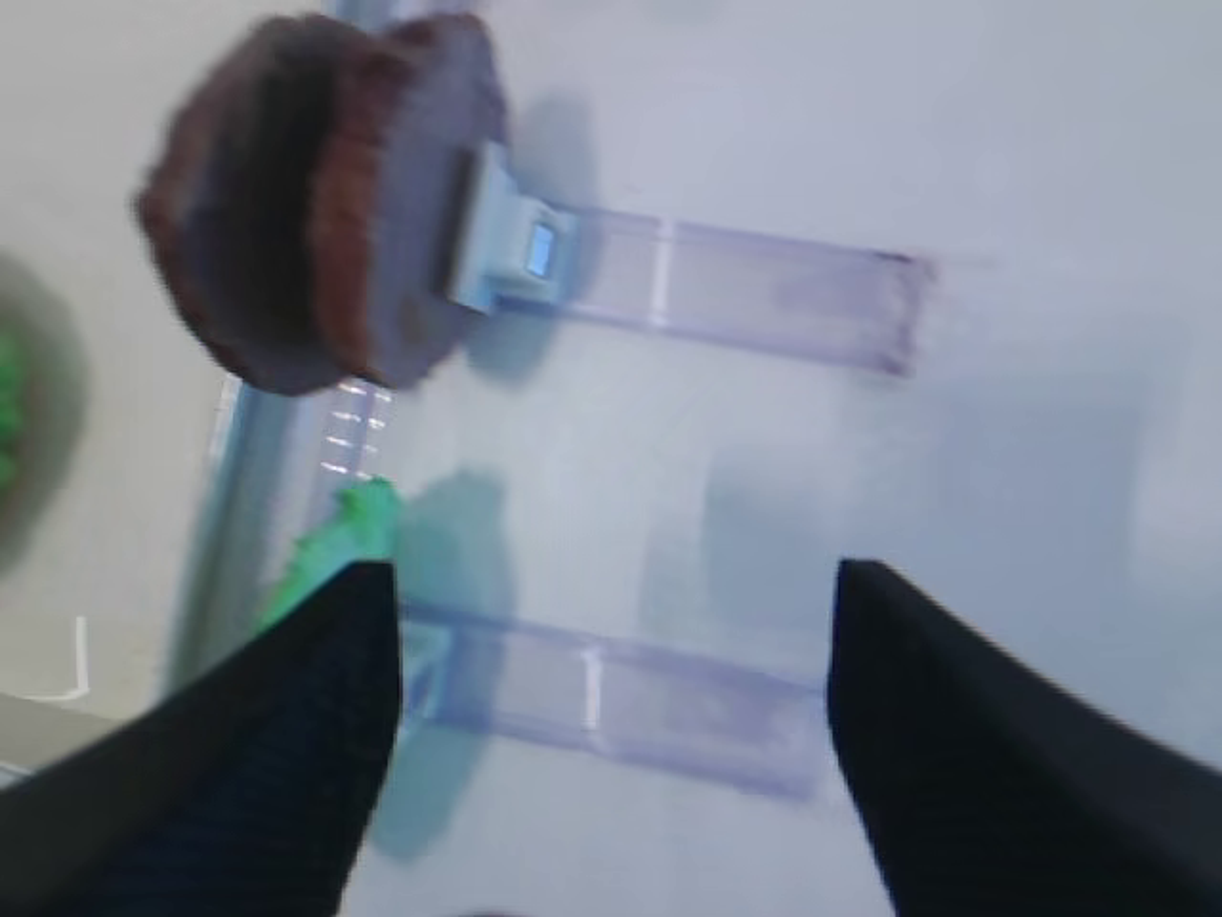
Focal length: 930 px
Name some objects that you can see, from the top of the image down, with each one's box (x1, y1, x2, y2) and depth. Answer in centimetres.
brown round object: [311, 15, 506, 388], 18.9 cm
brown round object: [136, 15, 369, 395], 19.5 cm
clear plastic strip: [500, 210, 934, 374], 26.6 cm
green plastic object: [0, 332, 27, 491], 29.2 cm
green plastic object: [258, 478, 401, 630], 21.8 cm
clear plastic strip: [405, 606, 827, 799], 27.3 cm

